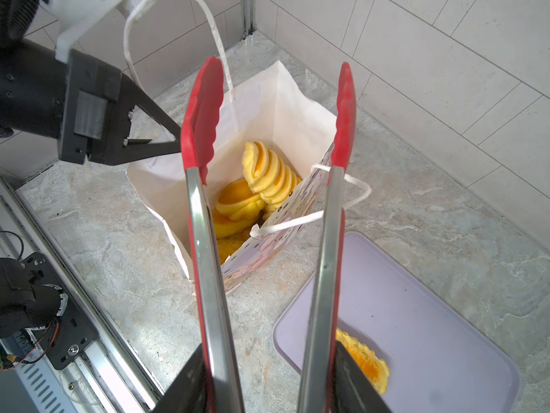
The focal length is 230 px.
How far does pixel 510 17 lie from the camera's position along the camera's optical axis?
1.262 feet

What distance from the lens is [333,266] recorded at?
8.1 centimetres

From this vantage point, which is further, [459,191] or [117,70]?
[459,191]

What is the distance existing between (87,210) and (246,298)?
0.370 metres

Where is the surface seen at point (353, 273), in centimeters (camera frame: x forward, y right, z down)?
(45.3, 15.4, 12.6)

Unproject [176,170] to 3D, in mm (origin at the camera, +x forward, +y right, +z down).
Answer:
(262, -112, -36)

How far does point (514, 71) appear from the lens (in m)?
0.413

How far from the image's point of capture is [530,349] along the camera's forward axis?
42.8 cm

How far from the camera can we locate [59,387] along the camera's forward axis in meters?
0.345

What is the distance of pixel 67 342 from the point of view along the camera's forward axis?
36.6 cm

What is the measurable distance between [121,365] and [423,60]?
0.767m

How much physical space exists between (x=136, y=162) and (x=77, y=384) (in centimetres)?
38.4

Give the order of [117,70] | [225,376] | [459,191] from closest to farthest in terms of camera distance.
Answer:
[225,376], [117,70], [459,191]

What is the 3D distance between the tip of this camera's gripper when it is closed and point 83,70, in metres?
0.194

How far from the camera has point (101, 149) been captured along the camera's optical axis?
0.596 feet

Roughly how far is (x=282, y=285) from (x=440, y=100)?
19.14 inches

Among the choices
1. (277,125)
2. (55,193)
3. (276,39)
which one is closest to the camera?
(277,125)

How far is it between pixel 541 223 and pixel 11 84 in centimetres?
82.1

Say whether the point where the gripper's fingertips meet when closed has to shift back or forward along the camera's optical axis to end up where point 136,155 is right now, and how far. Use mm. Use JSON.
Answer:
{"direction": "forward", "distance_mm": 127}

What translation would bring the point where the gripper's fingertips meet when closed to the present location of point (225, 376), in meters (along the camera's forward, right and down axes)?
(-0.024, -0.011, -0.009)

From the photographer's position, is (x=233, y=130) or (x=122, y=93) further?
(x=233, y=130)

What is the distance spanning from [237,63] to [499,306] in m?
0.796

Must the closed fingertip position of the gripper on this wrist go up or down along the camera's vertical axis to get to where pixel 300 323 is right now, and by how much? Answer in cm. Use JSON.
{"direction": "down", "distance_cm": 14.3}

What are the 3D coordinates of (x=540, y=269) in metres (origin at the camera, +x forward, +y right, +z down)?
(0.491, 0.553, 0.124)

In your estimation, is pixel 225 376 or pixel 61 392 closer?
pixel 225 376

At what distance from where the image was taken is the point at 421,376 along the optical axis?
0.392 m

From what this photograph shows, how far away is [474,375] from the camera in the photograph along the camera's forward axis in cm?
40.0
